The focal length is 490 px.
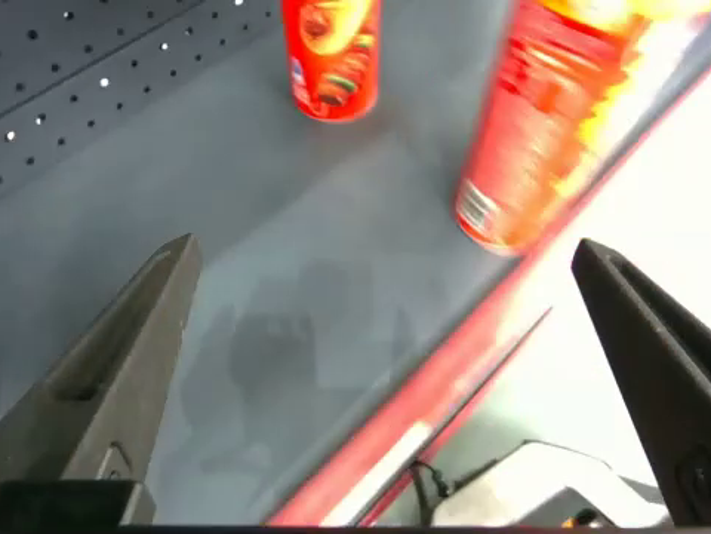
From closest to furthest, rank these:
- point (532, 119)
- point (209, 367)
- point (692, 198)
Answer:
1. point (532, 119)
2. point (209, 367)
3. point (692, 198)

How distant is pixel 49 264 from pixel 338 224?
0.653 feet

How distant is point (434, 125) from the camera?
1.221 ft

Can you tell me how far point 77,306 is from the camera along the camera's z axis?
1.018 feet

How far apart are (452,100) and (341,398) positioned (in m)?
0.247

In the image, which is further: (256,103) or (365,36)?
(256,103)

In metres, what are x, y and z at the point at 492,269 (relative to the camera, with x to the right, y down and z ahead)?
(0.089, 0.002, 0.318)

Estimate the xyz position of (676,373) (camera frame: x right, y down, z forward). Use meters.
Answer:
(0.058, 0.019, 0.087)

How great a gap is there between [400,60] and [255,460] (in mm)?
324

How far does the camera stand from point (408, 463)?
0.273 metres

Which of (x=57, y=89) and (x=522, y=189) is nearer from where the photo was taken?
(x=522, y=189)

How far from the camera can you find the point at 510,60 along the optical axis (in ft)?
0.747

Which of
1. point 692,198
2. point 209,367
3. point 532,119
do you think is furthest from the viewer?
point 692,198

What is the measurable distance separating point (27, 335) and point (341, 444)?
210 millimetres

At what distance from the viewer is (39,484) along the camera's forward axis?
0.063 metres

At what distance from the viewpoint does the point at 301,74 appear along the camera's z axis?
0.345 metres

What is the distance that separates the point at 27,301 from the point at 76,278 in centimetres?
3.3

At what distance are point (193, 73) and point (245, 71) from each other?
0.042m

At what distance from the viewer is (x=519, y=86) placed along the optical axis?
232 mm

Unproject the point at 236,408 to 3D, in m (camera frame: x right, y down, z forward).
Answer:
(-0.069, 0.082, 0.276)

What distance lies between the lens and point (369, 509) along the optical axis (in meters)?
0.264

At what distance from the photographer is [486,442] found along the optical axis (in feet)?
0.929

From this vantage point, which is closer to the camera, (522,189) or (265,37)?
(522,189)
